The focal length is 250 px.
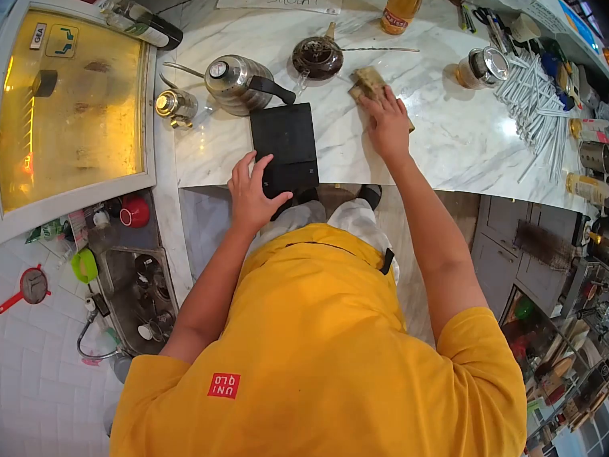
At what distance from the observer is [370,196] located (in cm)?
133.8

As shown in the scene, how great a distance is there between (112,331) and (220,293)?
899mm

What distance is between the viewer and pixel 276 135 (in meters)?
0.49

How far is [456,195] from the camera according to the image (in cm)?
128.9

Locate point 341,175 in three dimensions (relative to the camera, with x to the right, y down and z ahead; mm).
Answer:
(82, -116, 528)

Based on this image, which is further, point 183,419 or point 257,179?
point 257,179

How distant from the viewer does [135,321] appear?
0.87m

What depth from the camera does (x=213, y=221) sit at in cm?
79.7

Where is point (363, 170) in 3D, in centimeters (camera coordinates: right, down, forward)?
(13.0, -12.8, 52.2)

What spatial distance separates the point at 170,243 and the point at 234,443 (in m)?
0.60

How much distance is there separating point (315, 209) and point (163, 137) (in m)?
0.80

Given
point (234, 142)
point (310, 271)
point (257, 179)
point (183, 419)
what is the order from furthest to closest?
point (234, 142) > point (257, 179) > point (310, 271) > point (183, 419)

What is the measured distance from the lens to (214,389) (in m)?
0.17

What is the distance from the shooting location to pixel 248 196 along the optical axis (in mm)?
463

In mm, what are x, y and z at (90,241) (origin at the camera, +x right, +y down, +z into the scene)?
(-709, 32, 590)

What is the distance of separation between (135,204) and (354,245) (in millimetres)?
564

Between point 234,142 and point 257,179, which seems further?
point 234,142

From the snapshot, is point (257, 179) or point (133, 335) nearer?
point (257, 179)

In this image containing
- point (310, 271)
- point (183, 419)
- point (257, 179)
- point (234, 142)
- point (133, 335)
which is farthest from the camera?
point (133, 335)

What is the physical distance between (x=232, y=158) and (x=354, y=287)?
0.40 m

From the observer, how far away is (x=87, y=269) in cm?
63.5

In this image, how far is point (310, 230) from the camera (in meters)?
0.52

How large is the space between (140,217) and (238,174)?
342mm
